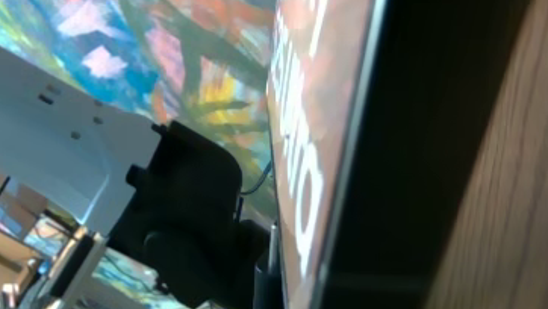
Q1. From where this photo was taken, how far away is the spot at (155, 93)? No need to be exact.
A1. 4 ft

Q2. Tell me which of the spot at (118, 31) and the spot at (143, 182) is more distant from the lens.
A2. The spot at (118, 31)

Q3. How far off is the spot at (100, 82) from whoever took this picture? No need to be exact.
A3. 4 ft

Q4. quick q: the spot at (238, 121) under 10 ft from the cam? (Y/N)
A4. Y

Q5. Is the camera more than 2.5 ft away from the spot at (71, 74)? (Y/N)
A5. Y

Q6. Find the distance between the spot at (189, 100) and the camera. No need to be exact.
A6. 4 ft

